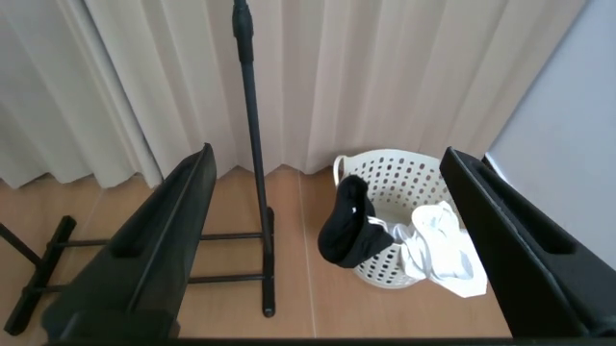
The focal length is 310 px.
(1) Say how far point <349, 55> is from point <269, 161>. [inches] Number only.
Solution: 21.8
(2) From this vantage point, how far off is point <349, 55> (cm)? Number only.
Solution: 102.9
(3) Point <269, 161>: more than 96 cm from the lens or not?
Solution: yep
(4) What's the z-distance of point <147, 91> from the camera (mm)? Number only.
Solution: 1021
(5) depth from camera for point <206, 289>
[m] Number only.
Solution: 1.048
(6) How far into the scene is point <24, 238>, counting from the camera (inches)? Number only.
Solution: 45.1
